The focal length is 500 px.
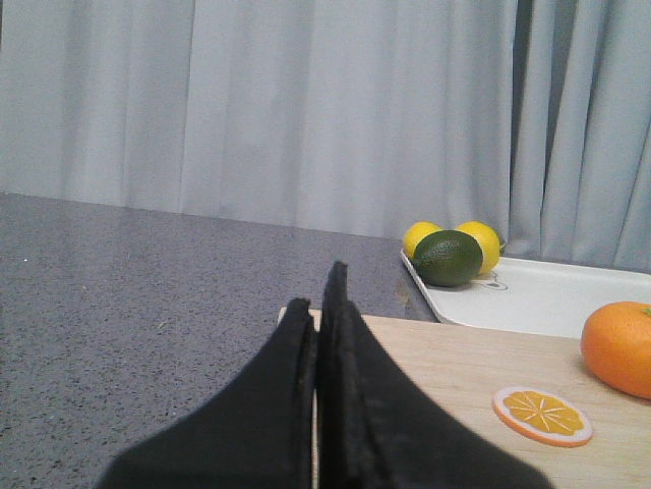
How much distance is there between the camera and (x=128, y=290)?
46.6 centimetres

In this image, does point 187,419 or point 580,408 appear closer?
point 187,419

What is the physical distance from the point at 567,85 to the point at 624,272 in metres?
0.286

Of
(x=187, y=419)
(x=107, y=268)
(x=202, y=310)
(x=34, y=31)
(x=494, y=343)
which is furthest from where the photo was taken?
(x=34, y=31)

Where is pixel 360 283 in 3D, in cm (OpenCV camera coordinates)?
(3.9, 7.0, 56.5)

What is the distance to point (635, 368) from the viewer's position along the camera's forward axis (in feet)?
1.107

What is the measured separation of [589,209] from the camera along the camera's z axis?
2.619 ft

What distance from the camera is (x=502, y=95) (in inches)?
29.12

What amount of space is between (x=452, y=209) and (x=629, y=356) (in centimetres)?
47.7

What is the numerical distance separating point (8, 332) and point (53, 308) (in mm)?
49

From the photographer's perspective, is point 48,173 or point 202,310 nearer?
point 202,310

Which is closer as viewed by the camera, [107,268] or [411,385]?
[411,385]

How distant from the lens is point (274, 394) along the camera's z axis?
7.5 centimetres

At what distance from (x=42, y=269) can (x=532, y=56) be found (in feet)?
2.273

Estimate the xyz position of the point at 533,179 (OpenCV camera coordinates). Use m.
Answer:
(0.322, -0.065, 0.780)

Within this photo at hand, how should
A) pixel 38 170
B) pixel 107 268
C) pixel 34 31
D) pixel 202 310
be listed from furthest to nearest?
pixel 38 170, pixel 34 31, pixel 107 268, pixel 202 310

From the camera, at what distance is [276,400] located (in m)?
0.073

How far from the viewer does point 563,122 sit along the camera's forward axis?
30.22 inches

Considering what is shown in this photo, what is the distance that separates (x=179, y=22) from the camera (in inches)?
28.41

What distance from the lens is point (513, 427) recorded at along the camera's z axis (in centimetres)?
29.3

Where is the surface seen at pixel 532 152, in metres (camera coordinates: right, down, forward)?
(0.316, -0.107, 0.769)

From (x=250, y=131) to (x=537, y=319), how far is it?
1.555 ft

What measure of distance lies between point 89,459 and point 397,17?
670mm
